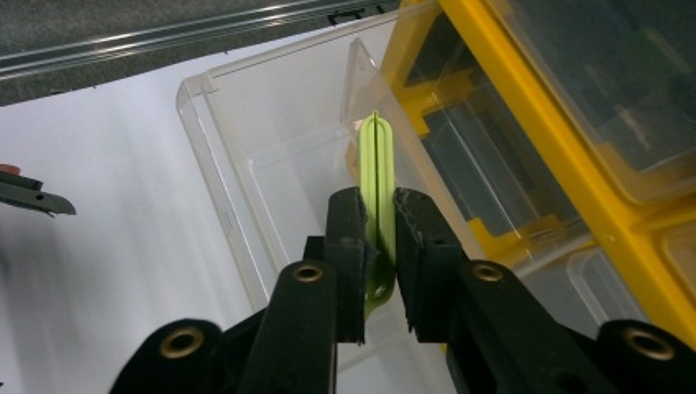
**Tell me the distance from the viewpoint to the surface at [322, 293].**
64 mm

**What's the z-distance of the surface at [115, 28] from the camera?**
1076 mm

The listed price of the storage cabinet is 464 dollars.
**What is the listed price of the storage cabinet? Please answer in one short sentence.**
The listed price is 464 dollars.

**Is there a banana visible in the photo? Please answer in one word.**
No

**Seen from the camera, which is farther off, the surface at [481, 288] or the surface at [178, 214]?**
the surface at [178, 214]

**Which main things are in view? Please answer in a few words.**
Black gripper, green object, clear drawer, yellow-framed cabinet

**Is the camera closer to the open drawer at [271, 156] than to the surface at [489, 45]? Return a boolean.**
false

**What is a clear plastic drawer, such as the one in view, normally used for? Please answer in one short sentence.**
It is normally used for storing and organising small items.

